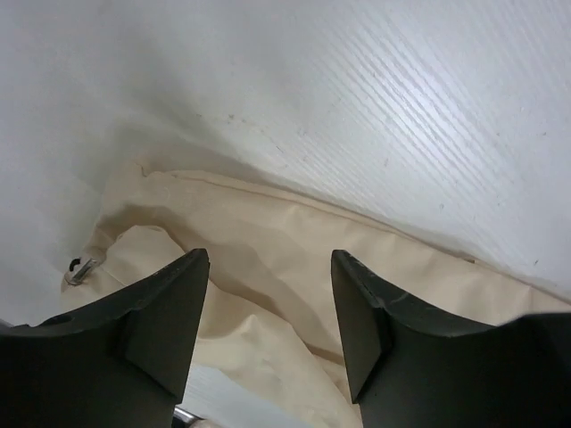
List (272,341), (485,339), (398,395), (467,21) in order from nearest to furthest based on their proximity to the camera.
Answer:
1. (485,339)
2. (398,395)
3. (467,21)
4. (272,341)

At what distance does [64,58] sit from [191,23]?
0.06 m

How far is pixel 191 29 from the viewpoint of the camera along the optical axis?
16.5 centimetres

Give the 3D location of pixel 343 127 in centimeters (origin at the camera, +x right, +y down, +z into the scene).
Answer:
(3.1, -5.0, 19.0)

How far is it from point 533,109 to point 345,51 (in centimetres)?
11.2

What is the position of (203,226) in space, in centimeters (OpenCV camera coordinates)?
(-5.0, 0.5, 20.9)

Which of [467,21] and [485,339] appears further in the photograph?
[467,21]

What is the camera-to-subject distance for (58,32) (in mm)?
162

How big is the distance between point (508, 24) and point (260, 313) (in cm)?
20.1

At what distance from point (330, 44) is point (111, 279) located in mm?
157

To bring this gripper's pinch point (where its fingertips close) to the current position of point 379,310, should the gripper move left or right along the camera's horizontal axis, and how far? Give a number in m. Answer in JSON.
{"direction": "right", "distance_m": 0.028}

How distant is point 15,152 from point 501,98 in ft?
0.87

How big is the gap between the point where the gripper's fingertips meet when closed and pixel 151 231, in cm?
6.7

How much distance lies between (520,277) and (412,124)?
0.14m

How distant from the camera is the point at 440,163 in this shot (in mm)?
203

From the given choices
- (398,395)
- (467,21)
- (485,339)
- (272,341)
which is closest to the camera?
(485,339)

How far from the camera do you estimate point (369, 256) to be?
22.7 cm

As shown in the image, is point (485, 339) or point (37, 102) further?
point (37, 102)

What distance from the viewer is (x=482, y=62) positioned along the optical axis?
0.18 metres

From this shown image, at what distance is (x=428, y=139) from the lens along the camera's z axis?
19.6 cm

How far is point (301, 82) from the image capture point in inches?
7.04

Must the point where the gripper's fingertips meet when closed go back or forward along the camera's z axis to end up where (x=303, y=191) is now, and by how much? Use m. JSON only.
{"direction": "forward", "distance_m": 0.056}

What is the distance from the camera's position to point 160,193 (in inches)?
7.51

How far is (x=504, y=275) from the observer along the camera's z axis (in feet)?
0.78

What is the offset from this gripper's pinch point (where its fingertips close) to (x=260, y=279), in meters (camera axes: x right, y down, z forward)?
(-0.012, 0.024, 0.082)

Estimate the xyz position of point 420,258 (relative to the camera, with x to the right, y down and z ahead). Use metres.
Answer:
(0.085, 0.025, 0.224)

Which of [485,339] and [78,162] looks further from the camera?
[78,162]
